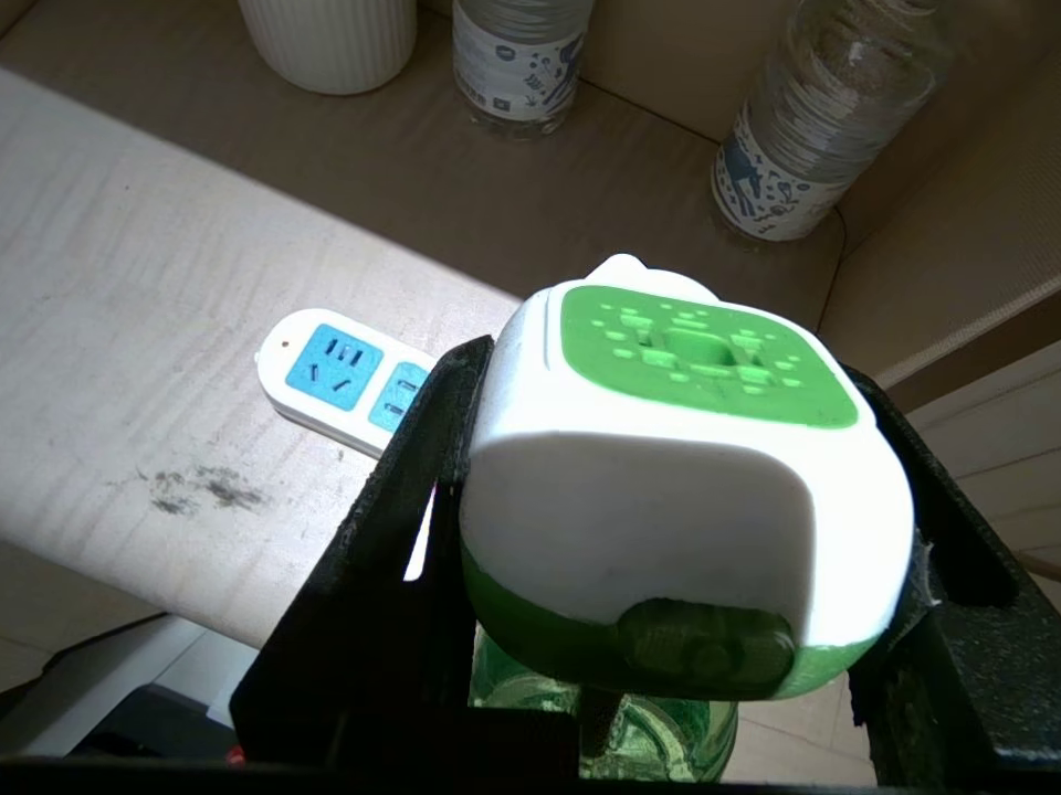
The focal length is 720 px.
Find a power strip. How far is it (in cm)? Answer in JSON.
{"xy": [342, 373], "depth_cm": 33.3}
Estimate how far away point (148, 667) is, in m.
0.762
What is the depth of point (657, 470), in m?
0.069
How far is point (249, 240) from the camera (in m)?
0.377
